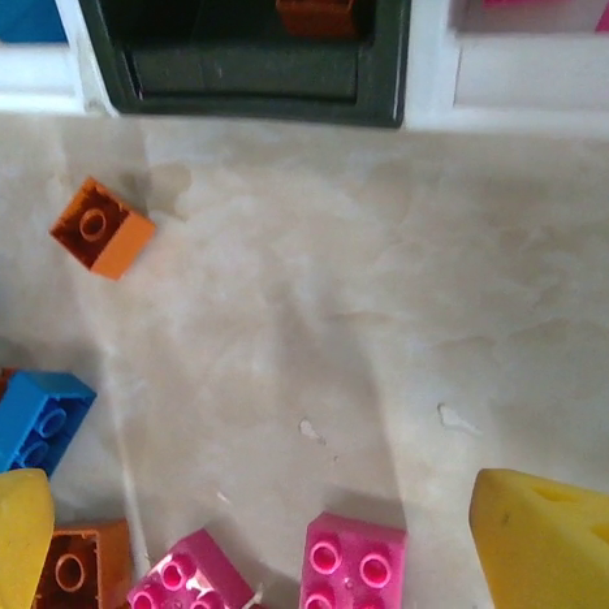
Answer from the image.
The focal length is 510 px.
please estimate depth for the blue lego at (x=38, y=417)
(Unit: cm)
20.6 centimeters
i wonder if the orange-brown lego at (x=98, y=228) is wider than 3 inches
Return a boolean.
false
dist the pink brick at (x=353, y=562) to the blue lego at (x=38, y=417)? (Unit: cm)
13.2 centimeters
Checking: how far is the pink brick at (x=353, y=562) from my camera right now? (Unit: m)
0.163 meters
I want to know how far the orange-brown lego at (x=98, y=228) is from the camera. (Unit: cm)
22.1 centimeters
